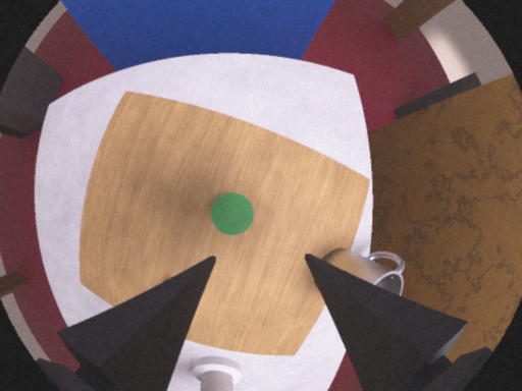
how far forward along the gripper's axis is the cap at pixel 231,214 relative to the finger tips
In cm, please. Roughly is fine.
7 cm from the fingertips.
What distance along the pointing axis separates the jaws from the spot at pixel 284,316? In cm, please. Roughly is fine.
About 9 cm along the axis.
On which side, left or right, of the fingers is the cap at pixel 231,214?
It's left for the cap at pixel 231,214.
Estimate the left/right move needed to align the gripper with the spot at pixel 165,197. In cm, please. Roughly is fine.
Roughly 12 cm to the left for the spot at pixel 165,197.
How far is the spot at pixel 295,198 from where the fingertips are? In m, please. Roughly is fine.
Something like 0.11 m.
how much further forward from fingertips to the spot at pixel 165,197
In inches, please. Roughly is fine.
The spot at pixel 165,197 is 3 in ahead.
